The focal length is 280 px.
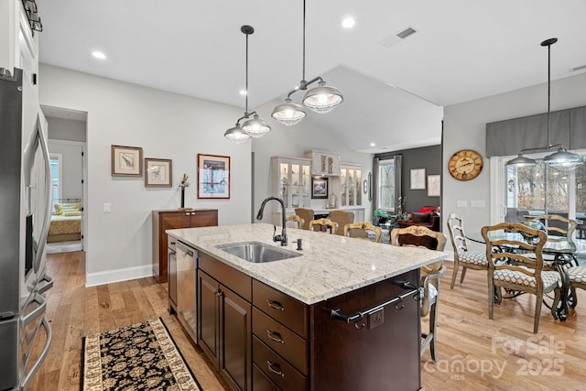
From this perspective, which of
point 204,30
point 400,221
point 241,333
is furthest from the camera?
point 400,221

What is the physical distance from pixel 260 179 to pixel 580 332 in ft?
17.7

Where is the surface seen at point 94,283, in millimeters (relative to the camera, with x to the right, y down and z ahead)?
(-2745, 1217, 3830)

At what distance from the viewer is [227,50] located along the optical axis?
3.25 meters

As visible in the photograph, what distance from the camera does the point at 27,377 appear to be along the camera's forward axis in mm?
1098

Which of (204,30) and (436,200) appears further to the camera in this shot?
(436,200)

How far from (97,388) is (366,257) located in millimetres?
1936

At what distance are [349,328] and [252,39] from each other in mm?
2972

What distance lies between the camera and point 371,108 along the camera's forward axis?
6547 mm

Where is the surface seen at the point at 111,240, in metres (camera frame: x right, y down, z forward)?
(-2.62, 0.65, 3.98)

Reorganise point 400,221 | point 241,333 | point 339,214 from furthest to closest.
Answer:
point 400,221 → point 339,214 → point 241,333

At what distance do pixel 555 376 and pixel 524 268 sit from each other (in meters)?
0.99

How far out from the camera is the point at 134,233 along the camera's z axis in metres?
4.15

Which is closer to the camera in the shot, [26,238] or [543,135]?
[26,238]

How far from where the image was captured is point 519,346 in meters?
2.26

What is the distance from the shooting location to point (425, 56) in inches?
132

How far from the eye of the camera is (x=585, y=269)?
2.79 m

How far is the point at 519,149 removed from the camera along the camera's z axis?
418cm

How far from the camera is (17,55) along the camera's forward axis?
1632mm

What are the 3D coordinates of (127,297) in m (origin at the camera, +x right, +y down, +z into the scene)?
(-2.03, 1.25, 3.39)

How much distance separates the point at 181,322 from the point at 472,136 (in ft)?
16.9

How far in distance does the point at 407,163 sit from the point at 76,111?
8.54m
